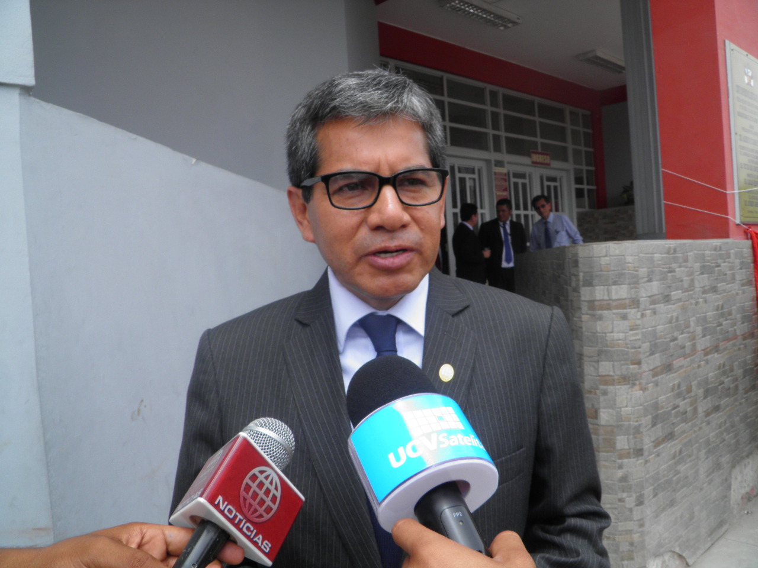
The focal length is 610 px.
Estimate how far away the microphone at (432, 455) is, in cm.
51.3
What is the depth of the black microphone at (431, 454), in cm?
51.3
